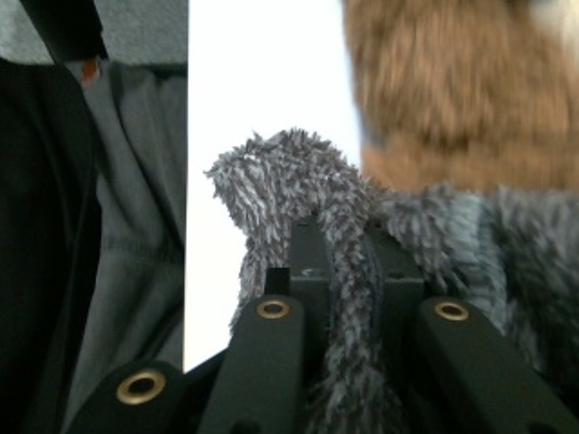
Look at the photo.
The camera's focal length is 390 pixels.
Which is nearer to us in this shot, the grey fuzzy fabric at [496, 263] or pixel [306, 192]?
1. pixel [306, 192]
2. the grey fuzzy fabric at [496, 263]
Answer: 2
